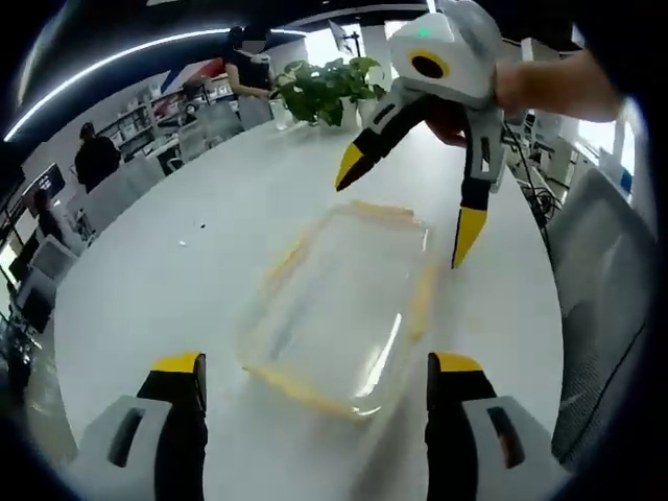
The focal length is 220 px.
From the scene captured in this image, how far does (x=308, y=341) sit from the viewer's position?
20.1cm

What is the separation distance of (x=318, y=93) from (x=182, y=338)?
26.72 inches

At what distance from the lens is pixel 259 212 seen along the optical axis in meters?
0.374

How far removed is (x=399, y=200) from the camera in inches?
13.23

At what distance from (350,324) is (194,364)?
0.152 m

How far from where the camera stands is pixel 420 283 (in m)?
0.226

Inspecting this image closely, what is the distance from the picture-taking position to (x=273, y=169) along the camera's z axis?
503 mm

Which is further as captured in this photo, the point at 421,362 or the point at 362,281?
the point at 362,281

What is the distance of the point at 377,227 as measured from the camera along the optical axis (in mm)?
300

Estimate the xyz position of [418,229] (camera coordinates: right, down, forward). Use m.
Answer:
(0.122, -0.033, 0.286)

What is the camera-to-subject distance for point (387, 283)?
234 millimetres

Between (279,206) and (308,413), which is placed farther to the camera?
(279,206)

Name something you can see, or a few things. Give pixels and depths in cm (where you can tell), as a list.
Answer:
- potted plant [324,89]: 51.7 cm
- clear plastic container [339,308]
- grey mesh chair [600,313]
- white table [188,282]: 28.0 cm

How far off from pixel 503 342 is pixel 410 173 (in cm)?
34.4

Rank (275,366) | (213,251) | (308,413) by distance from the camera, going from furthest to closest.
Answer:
(213,251)
(275,366)
(308,413)

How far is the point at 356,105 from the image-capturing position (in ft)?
2.052

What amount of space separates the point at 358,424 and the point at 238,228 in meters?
0.331

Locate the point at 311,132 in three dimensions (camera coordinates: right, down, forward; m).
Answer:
(-0.062, -0.433, 0.707)
